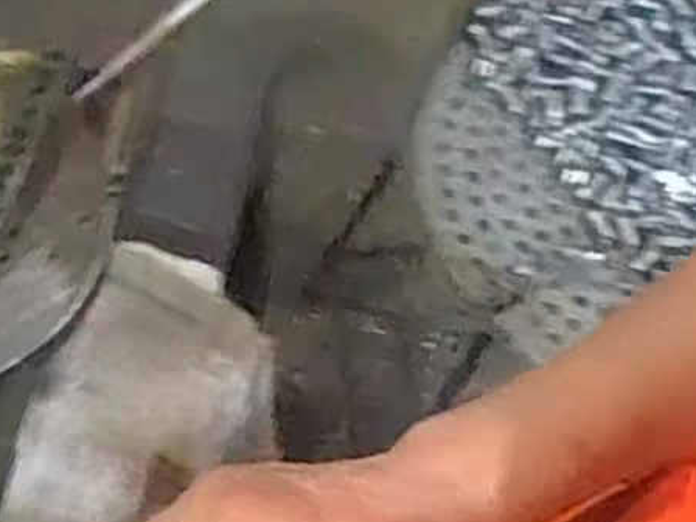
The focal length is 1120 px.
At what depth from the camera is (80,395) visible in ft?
2.052

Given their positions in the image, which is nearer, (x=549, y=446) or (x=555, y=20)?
(x=549, y=446)

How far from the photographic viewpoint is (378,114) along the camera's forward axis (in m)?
1.569

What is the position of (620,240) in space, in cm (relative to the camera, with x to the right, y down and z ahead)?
(19.8, -1.5, 85.0)

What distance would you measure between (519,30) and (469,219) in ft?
0.534

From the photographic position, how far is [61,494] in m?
0.608

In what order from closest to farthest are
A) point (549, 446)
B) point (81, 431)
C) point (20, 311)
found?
point (549, 446) → point (20, 311) → point (81, 431)

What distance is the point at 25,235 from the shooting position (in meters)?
0.544

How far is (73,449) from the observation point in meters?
0.616

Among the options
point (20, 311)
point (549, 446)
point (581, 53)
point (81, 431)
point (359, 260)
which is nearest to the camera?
point (549, 446)

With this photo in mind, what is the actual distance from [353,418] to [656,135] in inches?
23.58

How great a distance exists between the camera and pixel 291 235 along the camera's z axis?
1.447 meters

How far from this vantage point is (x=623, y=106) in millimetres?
898

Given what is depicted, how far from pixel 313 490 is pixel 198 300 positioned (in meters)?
0.391

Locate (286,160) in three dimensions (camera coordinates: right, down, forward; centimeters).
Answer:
(-8.7, -13.9, 157.0)

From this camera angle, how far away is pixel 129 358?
2.123 ft

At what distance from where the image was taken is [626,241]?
848 mm

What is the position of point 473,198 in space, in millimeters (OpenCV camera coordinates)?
(92, -47, 856)

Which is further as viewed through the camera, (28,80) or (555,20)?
(555,20)

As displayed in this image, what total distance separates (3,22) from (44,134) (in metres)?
1.353

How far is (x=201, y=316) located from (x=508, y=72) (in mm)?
346

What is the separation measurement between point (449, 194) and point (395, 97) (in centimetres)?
72.5

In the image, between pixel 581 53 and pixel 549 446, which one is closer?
pixel 549 446
